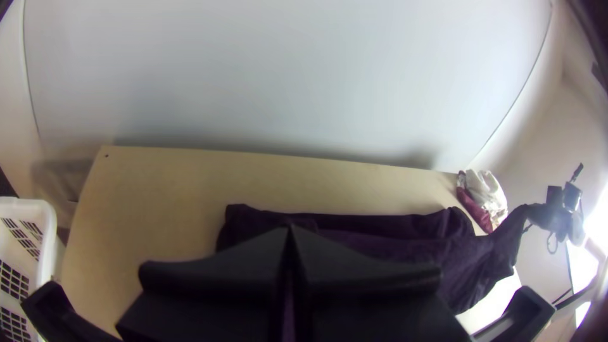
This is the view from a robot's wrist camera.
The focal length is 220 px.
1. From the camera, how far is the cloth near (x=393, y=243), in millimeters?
325 mm or so.
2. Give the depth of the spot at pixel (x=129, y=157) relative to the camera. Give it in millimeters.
I'd say 314 mm.
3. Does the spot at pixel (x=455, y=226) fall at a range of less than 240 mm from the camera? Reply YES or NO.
NO
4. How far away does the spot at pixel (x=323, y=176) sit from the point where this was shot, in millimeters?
Close to 429 mm.
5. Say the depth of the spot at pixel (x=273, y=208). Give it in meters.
Looks like 0.343 m.
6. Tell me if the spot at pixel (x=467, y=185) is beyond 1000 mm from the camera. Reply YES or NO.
NO
